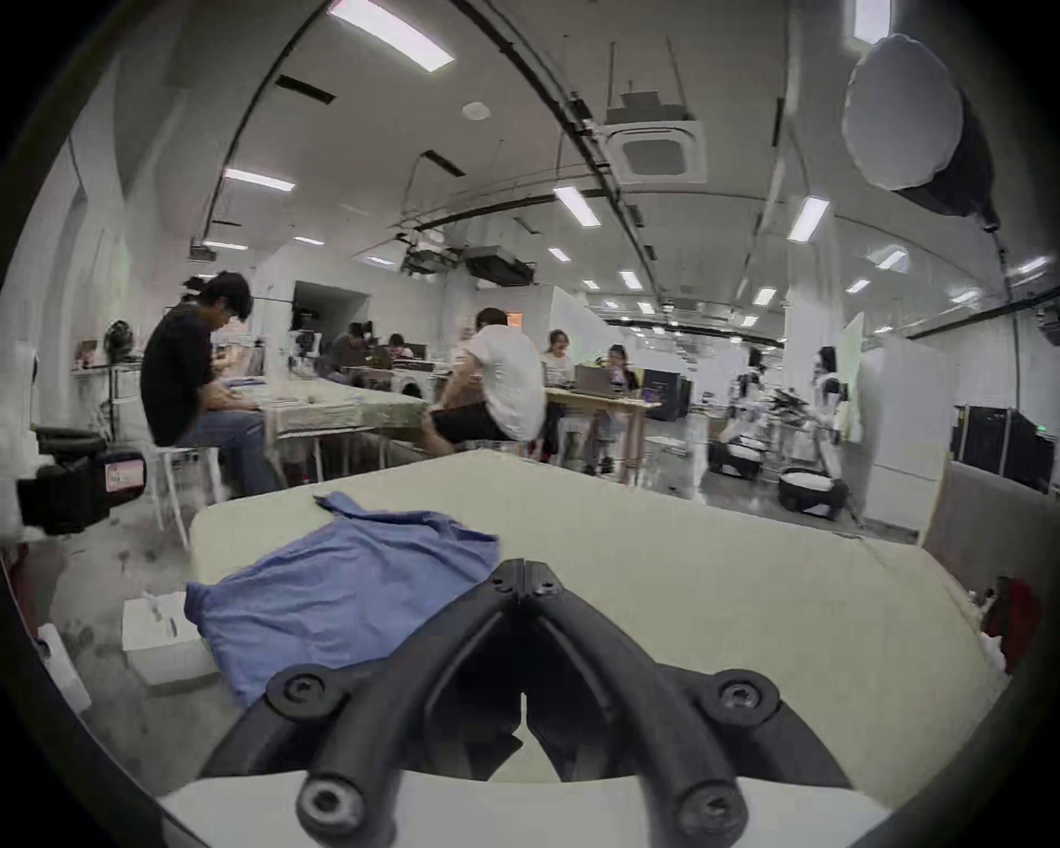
Let me know the depth of the shirt located at x=513, y=387.
1) 2.6 m
2) 1.1 m
3) 1.7 m
4) 3.9 m
=> 3
Let me know the length of the shirt located at x=513, y=387.
1) 1.3 m
2) 2.6 m
3) 5.1 m
4) 0.7 m
=> 4
Quick one: is the shirt located at x=513, y=387 under 0.59 m wide?
1) Yes
2) No
=> 1
